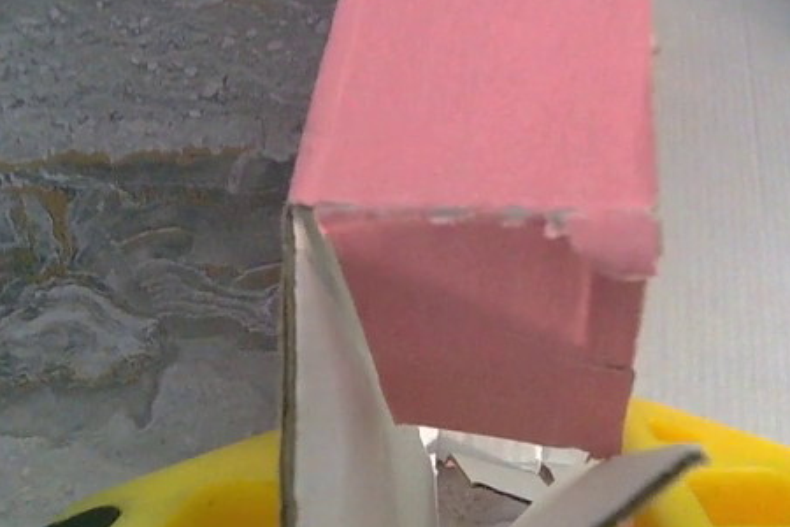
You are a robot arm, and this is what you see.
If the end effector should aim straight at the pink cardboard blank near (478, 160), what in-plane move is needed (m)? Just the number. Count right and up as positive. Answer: (-0.001, 0.052)
